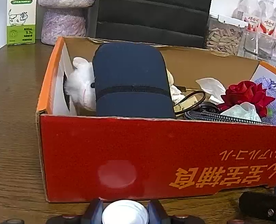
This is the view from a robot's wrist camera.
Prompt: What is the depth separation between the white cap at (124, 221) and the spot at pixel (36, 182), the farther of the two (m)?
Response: about 0.040 m

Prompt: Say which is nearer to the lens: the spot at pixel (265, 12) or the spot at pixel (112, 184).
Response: the spot at pixel (112, 184)

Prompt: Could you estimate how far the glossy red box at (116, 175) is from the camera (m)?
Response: about 0.160 m

